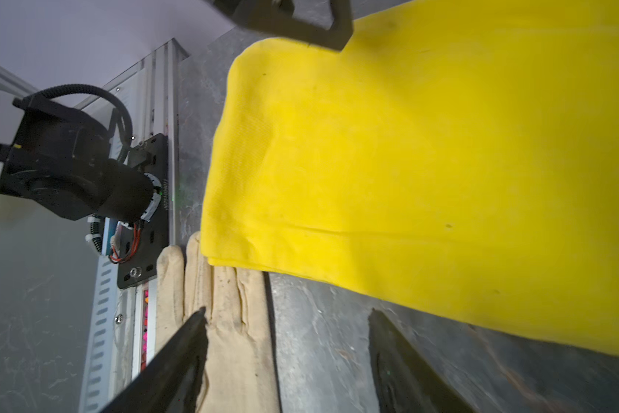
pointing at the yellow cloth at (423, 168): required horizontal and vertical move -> You'd go 10.6 cm to the right and 1.6 cm up.
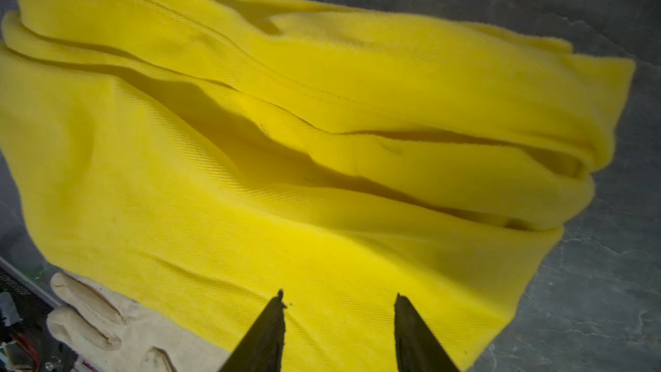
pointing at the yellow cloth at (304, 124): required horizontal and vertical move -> You'd go 1.9 cm to the left and 4.8 cm up.
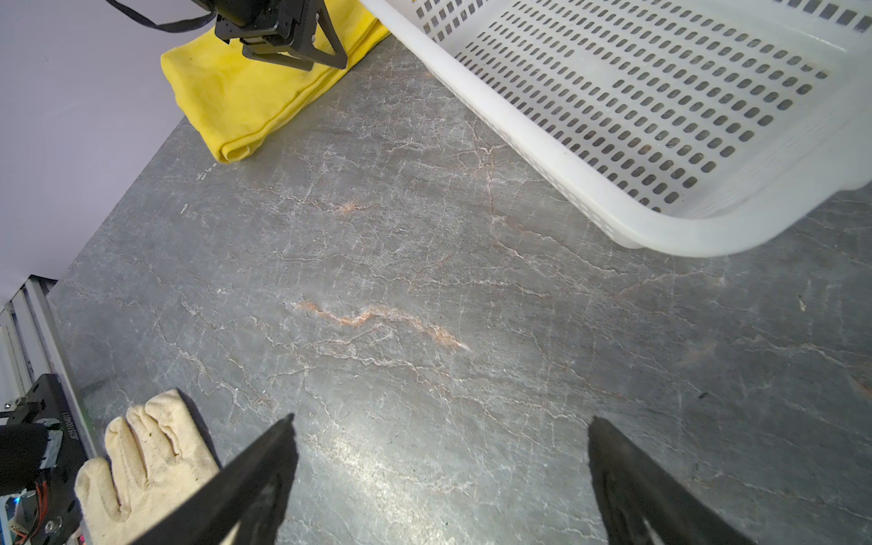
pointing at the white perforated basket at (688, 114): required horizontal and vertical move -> You'd go 19.0 cm to the right and 8.1 cm up.
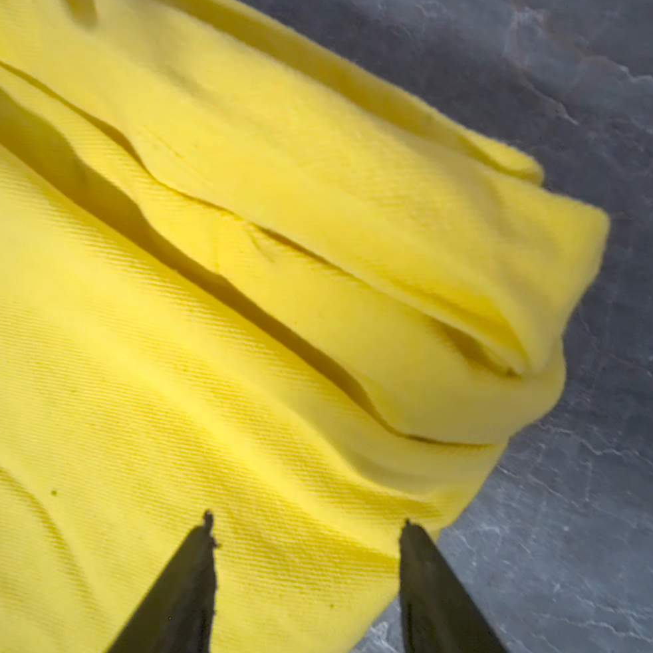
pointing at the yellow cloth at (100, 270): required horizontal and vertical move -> You'd go 6.4 cm to the left and 3.3 cm up.
